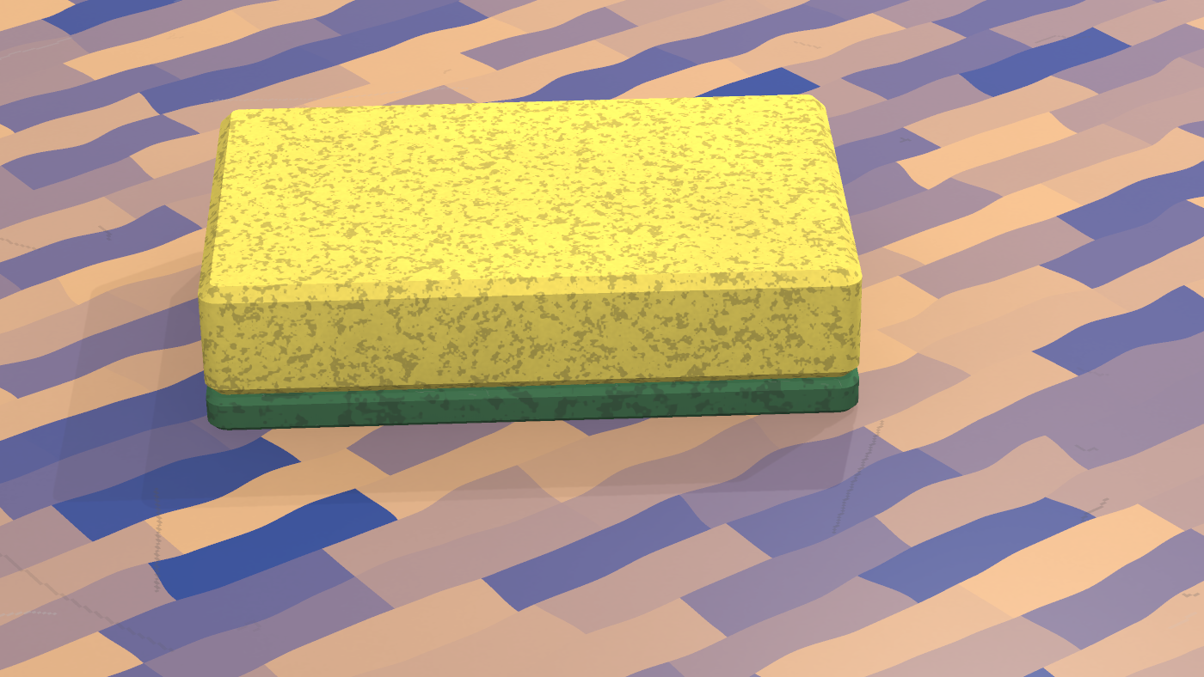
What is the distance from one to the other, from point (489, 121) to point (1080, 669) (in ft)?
0.51

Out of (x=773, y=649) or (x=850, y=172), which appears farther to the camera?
(x=850, y=172)

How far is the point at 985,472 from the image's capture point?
0.53 metres

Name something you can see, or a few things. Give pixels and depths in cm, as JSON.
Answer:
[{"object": "sponge", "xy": [528, 264], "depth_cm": 54.1}]

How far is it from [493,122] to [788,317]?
74mm

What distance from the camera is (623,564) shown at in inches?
20.16

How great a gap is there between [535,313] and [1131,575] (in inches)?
3.99

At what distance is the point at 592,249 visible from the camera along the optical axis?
1.787 ft

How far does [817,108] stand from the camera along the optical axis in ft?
1.93

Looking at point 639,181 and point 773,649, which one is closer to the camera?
point 773,649

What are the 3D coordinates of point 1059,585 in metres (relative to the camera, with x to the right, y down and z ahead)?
(0.067, 0.036, 0.506)

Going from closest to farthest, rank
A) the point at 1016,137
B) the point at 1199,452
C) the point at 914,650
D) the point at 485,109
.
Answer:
the point at 914,650 → the point at 1199,452 → the point at 485,109 → the point at 1016,137

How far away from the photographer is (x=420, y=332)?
539 millimetres

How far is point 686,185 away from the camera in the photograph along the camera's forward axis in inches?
22.21

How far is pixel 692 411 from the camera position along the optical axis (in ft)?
1.80

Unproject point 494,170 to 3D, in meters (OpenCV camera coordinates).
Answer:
(-0.018, -0.028, 0.570)

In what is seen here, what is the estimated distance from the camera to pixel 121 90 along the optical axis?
0.66 metres

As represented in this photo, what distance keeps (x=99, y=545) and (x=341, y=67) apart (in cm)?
17.2
